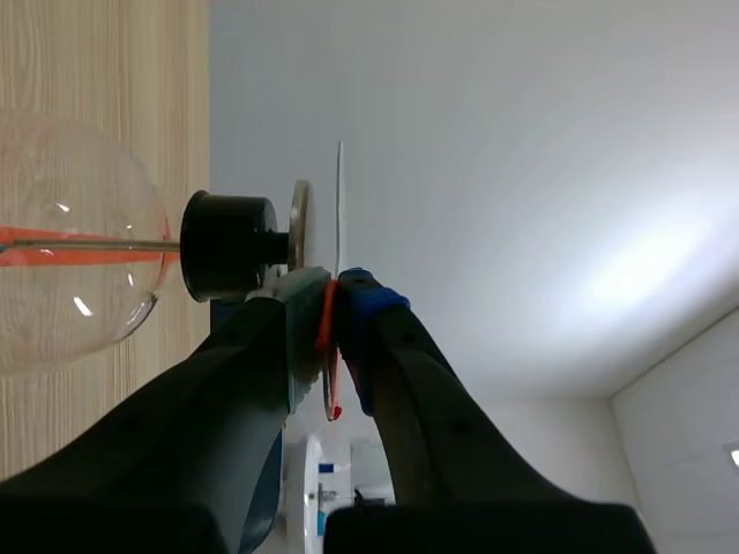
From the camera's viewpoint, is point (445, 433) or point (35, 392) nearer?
point (445, 433)

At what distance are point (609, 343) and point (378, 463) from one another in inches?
59.46

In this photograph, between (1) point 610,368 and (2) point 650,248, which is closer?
(2) point 650,248

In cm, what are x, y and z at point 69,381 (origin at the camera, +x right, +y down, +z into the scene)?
(-18.5, 6.5, 27.0)

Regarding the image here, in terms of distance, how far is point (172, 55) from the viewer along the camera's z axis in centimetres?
41.6

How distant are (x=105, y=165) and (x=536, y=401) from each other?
289.6cm

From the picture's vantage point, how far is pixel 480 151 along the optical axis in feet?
4.033

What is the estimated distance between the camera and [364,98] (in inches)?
42.62

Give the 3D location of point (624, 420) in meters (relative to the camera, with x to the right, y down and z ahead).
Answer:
(1.466, 0.868, 2.644)

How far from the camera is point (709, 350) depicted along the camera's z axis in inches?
79.92

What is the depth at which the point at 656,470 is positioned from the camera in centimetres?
236.6

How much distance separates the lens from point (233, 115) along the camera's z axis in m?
1.111

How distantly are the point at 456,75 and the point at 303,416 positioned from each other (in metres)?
2.319

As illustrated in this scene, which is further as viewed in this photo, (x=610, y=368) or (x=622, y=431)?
(x=622, y=431)

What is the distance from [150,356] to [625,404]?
113.49 inches

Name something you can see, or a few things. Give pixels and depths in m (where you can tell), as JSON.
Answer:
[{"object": "metal top plate", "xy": [300, 225]}, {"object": "black stopper", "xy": [231, 247], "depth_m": 0.147}]

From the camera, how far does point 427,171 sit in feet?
4.208

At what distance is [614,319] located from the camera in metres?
1.968
